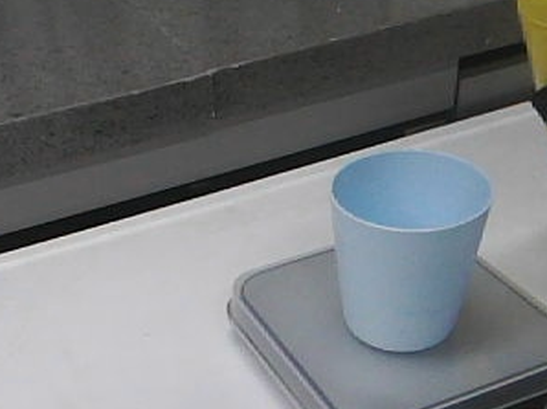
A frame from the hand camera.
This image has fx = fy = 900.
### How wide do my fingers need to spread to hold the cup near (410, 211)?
Side to side, the width of the cup near (410, 211) is about 6.4cm.

